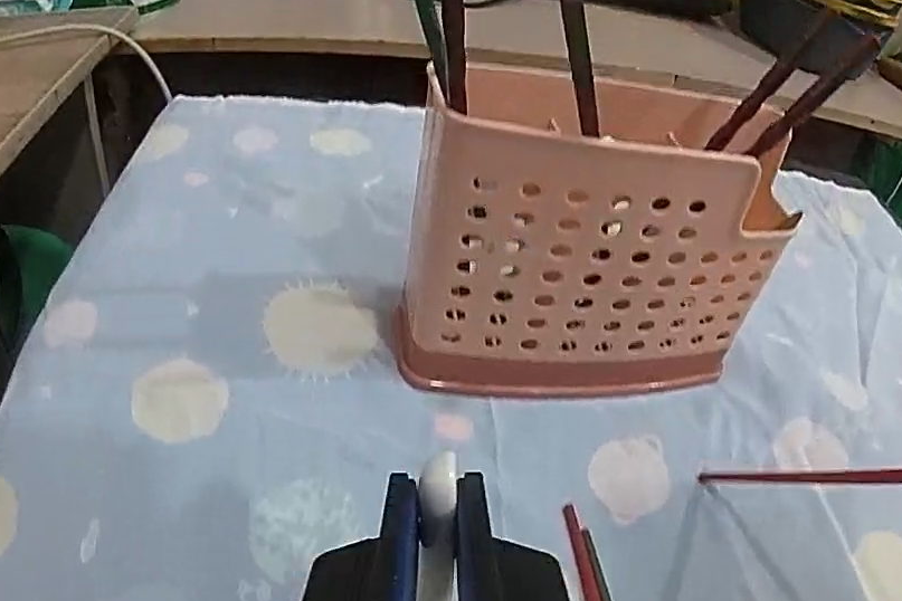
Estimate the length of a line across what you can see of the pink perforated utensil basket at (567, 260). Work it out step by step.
Actual size ≈ 15.8 cm
Edge pixels: (581, 396), (621, 82)
Apparent size = √((621 − 581)² + (396 − 82)²) = 317 px
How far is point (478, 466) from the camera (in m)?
0.307
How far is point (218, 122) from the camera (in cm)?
50.6
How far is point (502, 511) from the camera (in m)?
0.293
